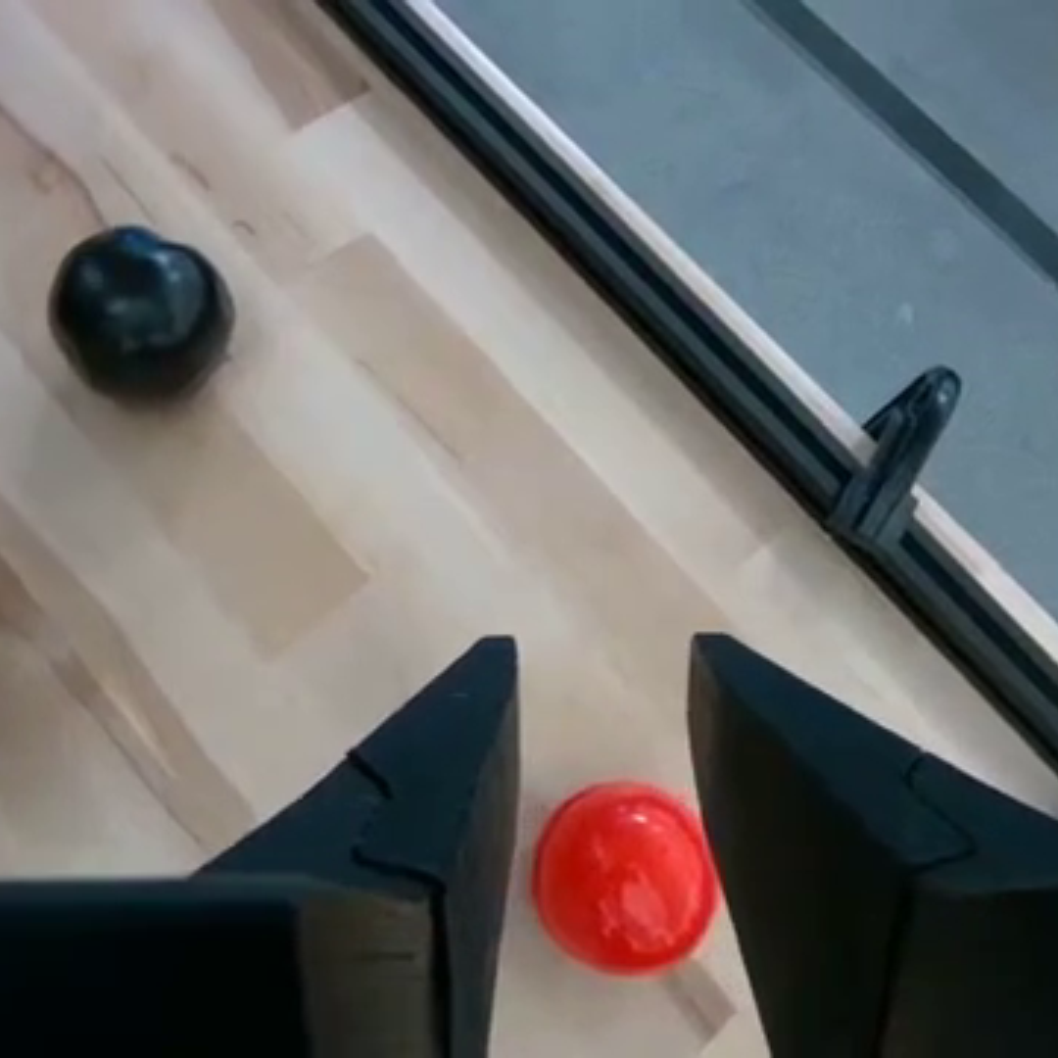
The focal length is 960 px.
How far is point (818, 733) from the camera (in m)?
0.079
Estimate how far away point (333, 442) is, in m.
0.344
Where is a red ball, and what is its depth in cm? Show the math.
Location: (627, 894)
Edges: (624, 783), (624, 974)
Size in the image = 974 − 783 = 191 px
Real size ≈ 5.2 cm
Depth = focal length × real size ÷ size in the image = 960 × 5.2 ÷ 191 = 26.1 cm
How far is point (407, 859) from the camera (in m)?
0.061
